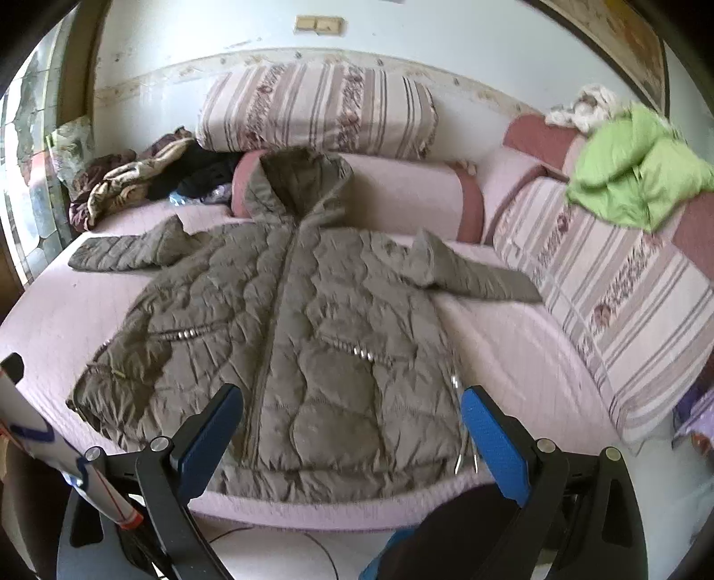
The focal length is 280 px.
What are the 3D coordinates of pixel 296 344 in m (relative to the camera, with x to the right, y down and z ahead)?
(-0.077, 0.046, 0.354)

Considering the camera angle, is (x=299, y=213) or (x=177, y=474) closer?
(x=177, y=474)

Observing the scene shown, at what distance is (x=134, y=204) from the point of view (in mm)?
677

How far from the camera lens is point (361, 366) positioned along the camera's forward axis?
345 mm

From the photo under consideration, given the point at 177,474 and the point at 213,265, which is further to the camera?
the point at 213,265

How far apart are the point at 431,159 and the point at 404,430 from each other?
3.090 ft

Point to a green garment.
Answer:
(637, 182)

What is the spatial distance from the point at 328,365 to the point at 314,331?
66 mm

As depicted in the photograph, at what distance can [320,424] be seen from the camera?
0.26 metres

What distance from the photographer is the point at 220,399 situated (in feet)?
0.29

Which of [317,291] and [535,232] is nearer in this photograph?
[317,291]

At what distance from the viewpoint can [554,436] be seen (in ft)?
1.07

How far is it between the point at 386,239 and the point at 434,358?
389 millimetres

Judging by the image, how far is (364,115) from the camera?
671 millimetres

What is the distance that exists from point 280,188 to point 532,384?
0.74m

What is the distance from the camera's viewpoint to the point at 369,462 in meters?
0.25

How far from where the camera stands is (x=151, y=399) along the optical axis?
0.795 feet

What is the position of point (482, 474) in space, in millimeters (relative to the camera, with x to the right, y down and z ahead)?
(158, 207, 273)

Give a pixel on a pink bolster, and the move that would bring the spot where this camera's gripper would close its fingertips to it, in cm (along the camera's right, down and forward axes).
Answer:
[401,196], offset (14.0, -38.4, 65.9)
